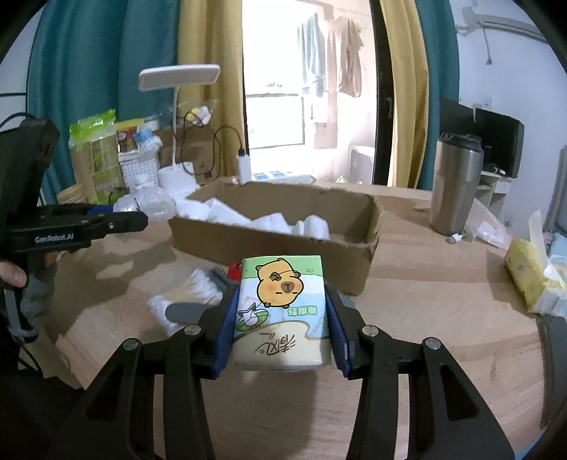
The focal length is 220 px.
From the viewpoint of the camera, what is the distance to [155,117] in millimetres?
574

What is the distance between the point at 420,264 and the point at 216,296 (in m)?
0.253

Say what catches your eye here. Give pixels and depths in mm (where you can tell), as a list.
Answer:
- steel tumbler (455, 188): 254 mm
- cartoon capybara (279, 286): 111 mm
- yellow tissue box (528, 276)

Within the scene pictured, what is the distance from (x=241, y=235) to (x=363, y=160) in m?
2.425

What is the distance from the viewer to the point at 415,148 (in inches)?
32.99

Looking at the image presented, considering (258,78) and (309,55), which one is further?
(258,78)

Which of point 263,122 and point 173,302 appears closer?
point 173,302

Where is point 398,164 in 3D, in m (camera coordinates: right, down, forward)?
(0.541, -0.308, 0.859)

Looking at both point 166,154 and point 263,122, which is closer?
point 166,154

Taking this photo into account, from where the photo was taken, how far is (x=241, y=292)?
11.0 cm

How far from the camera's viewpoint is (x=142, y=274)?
0.848 feet

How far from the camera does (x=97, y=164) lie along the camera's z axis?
1.238 ft

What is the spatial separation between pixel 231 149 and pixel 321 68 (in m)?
1.171

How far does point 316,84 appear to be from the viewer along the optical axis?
4.358ft

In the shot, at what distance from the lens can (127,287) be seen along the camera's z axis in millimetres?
233

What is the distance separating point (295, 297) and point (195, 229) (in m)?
0.185

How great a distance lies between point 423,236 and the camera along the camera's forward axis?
301 mm

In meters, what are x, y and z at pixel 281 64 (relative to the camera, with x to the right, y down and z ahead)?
(0.012, -1.550, 1.596)
